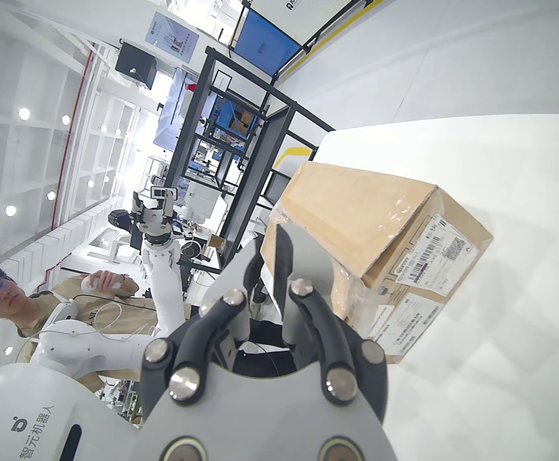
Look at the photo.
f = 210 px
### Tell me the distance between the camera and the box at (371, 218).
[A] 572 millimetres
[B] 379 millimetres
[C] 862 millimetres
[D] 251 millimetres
[D] 251 millimetres

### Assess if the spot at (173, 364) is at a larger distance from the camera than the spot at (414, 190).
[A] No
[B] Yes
[A] No

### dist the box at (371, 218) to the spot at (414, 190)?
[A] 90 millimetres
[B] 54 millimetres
[B] 54 millimetres

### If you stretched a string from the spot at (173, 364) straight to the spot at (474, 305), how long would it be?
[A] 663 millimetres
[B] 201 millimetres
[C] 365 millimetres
[C] 365 millimetres

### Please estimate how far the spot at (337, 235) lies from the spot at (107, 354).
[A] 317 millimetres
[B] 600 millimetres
[B] 600 millimetres

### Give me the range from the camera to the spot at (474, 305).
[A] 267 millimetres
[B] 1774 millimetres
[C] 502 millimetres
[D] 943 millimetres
[A] 267 millimetres

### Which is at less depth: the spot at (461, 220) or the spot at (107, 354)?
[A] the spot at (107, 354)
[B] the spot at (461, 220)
[B] the spot at (461, 220)

